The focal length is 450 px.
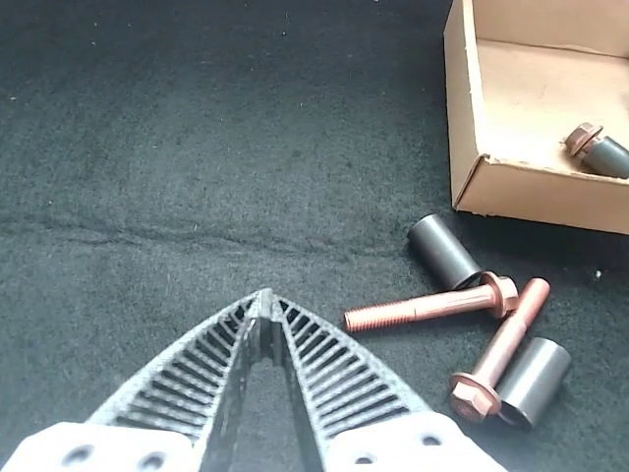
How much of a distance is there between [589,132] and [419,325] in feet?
0.456

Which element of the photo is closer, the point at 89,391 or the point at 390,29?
the point at 89,391

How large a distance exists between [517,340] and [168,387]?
0.517ft

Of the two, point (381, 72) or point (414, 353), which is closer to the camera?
point (414, 353)

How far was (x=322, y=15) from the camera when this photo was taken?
12.31 inches

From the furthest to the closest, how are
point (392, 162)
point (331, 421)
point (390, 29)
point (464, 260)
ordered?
point (390, 29)
point (392, 162)
point (464, 260)
point (331, 421)

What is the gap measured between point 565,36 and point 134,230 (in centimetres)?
29.3

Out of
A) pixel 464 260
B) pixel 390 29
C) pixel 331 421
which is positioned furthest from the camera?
pixel 390 29

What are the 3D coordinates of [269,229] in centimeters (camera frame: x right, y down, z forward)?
(-1.8, 0.0, 21.9)

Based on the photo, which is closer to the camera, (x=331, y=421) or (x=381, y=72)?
(x=331, y=421)

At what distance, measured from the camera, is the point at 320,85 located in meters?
0.276

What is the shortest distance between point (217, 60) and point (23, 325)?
0.184 metres

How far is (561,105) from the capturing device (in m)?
0.271

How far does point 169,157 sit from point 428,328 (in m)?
0.156

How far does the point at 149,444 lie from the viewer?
7.0 cm

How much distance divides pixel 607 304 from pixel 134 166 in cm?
24.3

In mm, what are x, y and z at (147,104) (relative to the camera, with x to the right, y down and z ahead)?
(-90, -71, 255)

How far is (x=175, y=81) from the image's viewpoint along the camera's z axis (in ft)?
0.875

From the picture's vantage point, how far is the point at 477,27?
0.961ft

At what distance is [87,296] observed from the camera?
195 mm

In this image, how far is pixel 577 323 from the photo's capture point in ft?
0.679

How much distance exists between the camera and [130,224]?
0.703 ft

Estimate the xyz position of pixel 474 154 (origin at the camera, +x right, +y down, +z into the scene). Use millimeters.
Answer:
(77, -34, 204)
